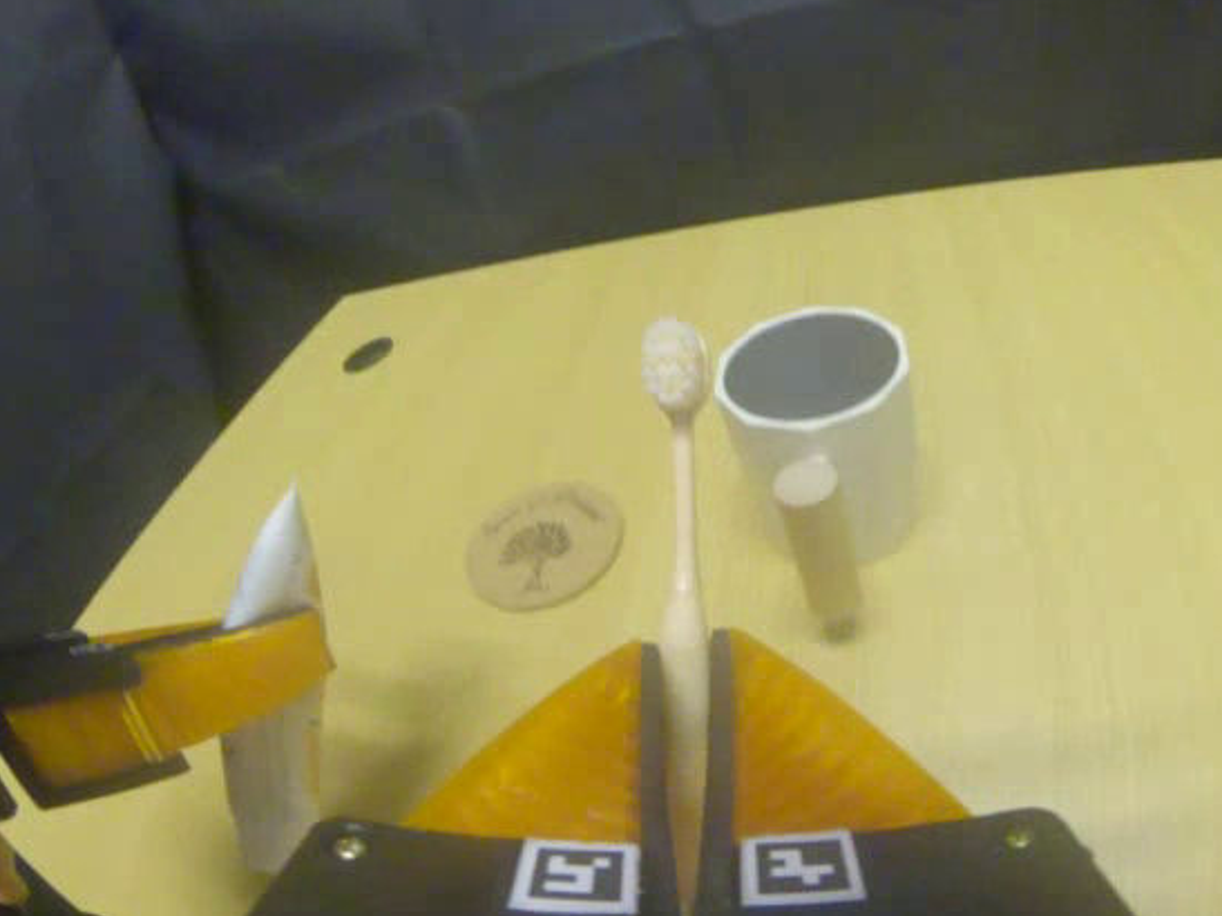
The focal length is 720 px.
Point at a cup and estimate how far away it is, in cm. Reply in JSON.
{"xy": [812, 369], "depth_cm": 31.5}
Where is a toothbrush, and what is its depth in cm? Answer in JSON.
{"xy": [671, 354], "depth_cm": 17.0}
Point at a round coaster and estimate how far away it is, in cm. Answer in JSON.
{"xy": [543, 548], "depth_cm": 35.2}
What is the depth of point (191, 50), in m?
0.730
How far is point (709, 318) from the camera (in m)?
0.521
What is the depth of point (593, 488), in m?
0.383
